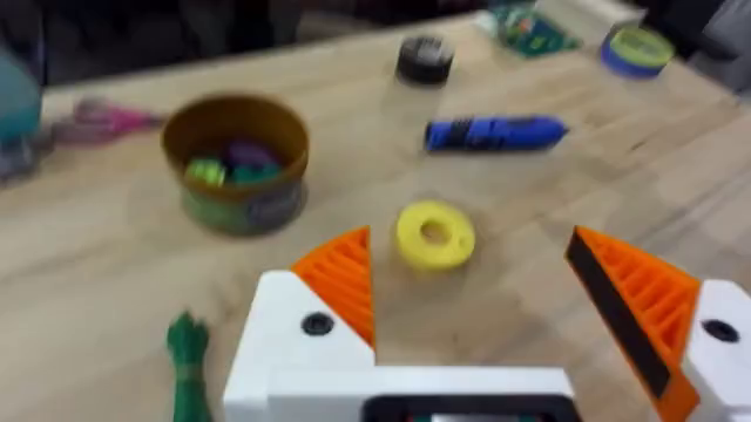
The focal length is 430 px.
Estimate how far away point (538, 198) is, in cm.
55.8
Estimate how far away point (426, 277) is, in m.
0.455
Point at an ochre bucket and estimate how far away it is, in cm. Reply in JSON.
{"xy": [249, 209], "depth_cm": 40.0}
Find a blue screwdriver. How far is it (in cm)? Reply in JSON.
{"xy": [533, 133], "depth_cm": 58.1}
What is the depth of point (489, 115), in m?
0.666
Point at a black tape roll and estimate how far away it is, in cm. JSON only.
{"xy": [426, 54], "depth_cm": 68.4}
